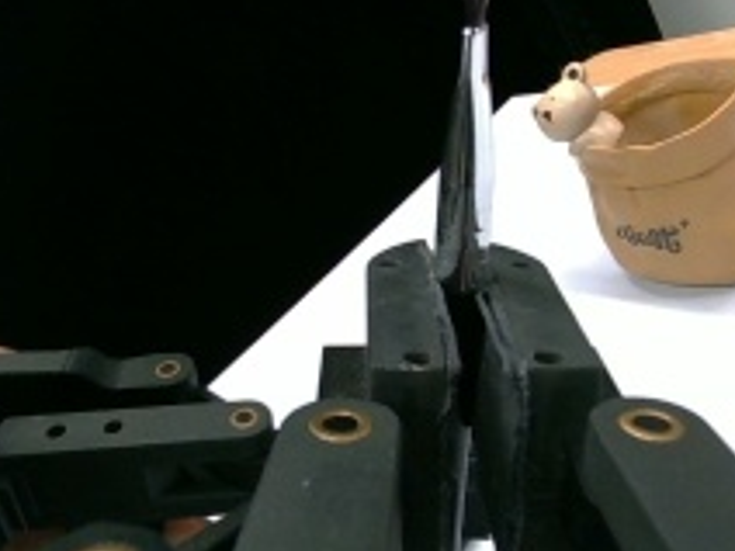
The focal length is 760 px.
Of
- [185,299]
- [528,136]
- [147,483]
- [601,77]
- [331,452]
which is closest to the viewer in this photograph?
[331,452]

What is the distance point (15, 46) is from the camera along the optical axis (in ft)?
3.35

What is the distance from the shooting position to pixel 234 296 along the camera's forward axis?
1226mm

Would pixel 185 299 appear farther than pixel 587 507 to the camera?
Yes

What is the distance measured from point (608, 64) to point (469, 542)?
0.58 meters

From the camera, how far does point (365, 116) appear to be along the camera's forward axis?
50.70 inches

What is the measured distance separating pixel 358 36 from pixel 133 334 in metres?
0.61

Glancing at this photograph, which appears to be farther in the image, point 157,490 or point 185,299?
point 185,299

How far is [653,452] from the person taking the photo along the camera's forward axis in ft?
0.23

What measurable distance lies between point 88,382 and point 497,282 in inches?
3.22

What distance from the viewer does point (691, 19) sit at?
153.1 centimetres

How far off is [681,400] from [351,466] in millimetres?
246

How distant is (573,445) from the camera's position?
0.270 feet

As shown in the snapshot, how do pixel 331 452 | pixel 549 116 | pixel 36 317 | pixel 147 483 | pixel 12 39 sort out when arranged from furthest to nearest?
pixel 36 317
pixel 12 39
pixel 549 116
pixel 147 483
pixel 331 452

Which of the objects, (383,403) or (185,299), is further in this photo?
(185,299)

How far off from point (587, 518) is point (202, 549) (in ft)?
0.13

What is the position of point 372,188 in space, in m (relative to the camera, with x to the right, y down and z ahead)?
(0.010, -0.152, 1.314)

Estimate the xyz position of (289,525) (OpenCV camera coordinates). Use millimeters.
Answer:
(-6, 21, 63)

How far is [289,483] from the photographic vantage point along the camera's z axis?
0.223ft

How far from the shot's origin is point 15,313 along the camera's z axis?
108.0cm

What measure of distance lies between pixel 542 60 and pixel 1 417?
1462mm

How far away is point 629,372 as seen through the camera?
30.8cm

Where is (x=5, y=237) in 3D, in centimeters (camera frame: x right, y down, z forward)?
(-50.3, -5.3, 105.5)
